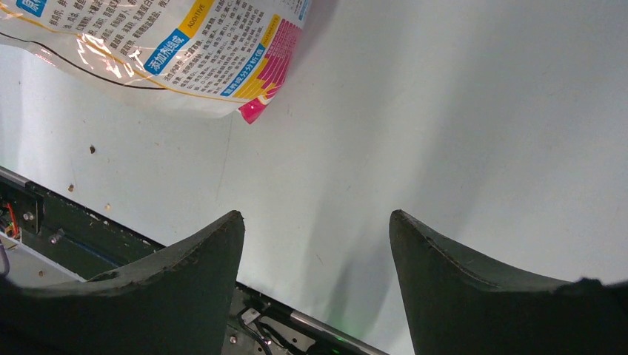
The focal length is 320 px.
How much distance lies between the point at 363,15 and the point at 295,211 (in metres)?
0.214

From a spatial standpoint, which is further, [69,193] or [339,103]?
[69,193]

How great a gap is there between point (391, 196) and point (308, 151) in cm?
9.9

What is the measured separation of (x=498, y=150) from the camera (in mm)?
284

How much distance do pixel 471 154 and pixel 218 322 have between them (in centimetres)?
26.3

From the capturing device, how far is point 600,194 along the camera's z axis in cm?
26.6

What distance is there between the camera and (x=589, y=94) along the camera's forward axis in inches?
10.04

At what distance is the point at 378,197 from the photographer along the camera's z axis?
0.330 meters

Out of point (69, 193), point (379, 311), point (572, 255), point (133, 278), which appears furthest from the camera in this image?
point (69, 193)

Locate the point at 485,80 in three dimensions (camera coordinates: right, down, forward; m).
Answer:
(0.147, -0.086, 0.277)

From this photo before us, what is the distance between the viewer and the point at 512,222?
0.961 ft

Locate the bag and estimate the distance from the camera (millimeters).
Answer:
[171,51], 186 millimeters

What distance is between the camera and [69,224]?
19.63 inches

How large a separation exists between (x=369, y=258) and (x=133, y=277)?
299 mm

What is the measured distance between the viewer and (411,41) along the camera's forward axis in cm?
28.9

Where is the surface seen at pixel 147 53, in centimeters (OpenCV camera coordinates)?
(-9.8, -7.2, 18.3)

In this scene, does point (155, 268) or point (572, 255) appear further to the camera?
point (572, 255)

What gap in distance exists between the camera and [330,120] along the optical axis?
1.081 ft
